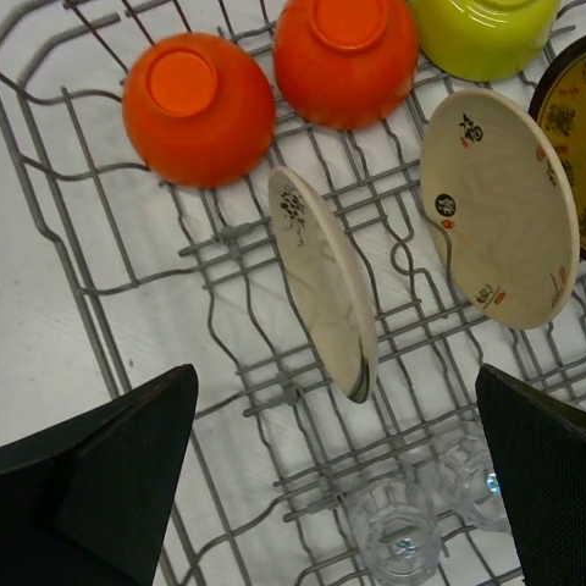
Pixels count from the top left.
To push the beige plate at pixel [496, 194] aside, should the gripper travel along the left or right part of the frame?
=> right
Which way should the wrist camera pan, left or right, to push the dish rack at pixel [173, 267] out of the image soonest?
=> right
